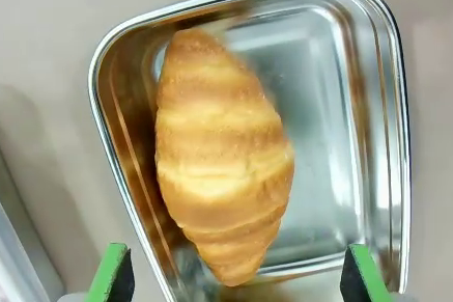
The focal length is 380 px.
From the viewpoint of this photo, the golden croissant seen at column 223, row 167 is 16 cm away.
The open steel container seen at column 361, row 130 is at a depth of 20 cm.
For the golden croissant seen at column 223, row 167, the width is 7 cm.
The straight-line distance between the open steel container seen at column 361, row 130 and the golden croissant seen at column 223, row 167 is 8 cm.
